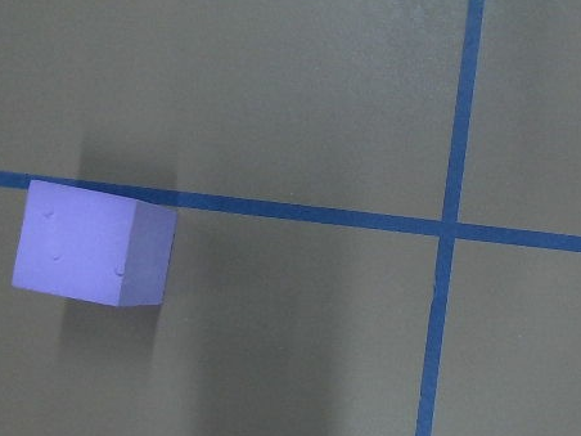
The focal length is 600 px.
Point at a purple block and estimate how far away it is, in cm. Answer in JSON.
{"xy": [95, 247], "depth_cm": 32.5}
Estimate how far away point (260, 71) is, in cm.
38.4
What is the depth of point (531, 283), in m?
0.380
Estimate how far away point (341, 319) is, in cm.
38.3
